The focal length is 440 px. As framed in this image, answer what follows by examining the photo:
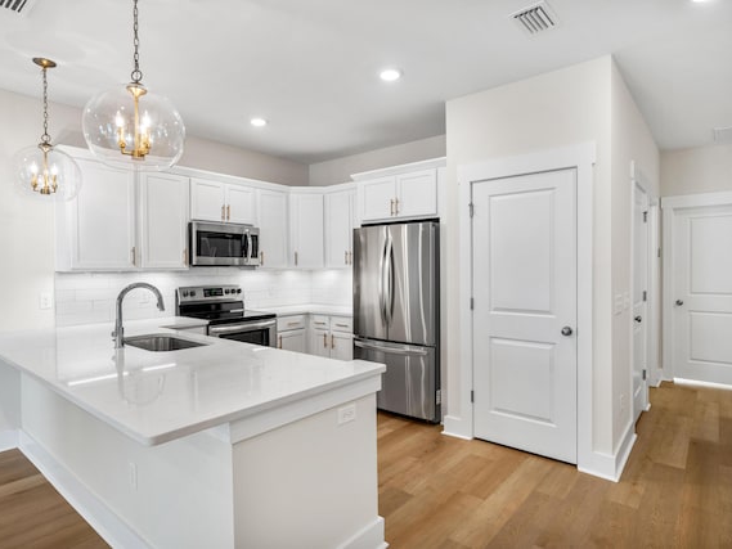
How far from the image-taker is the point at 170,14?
2.33 metres

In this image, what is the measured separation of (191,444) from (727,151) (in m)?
5.91

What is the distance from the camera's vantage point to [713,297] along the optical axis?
5.01 m

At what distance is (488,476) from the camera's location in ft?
9.46

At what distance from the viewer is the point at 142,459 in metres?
2.03

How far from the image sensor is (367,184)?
441cm

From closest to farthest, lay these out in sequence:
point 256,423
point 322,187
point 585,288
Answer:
point 256,423, point 585,288, point 322,187

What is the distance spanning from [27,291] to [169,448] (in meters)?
2.42

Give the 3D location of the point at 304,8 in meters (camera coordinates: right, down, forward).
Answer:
(-0.32, -1.38, 2.30)

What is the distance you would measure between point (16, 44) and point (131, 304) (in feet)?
7.01

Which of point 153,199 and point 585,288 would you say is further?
point 153,199

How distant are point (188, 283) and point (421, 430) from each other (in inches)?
105

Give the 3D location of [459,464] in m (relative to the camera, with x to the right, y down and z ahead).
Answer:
(0.65, 1.31, 3.05)

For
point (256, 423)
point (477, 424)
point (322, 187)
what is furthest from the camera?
point (322, 187)

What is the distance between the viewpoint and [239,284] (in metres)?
4.92

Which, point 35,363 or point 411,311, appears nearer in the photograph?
point 35,363

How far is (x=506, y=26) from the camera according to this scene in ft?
8.15

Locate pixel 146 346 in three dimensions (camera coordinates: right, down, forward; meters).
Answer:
(-1.48, 0.49, 2.98)

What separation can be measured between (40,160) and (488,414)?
142 inches

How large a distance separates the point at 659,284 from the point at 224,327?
4.97m

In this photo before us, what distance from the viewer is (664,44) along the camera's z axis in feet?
8.86

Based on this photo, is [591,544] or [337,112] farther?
[337,112]

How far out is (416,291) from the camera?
3828 millimetres
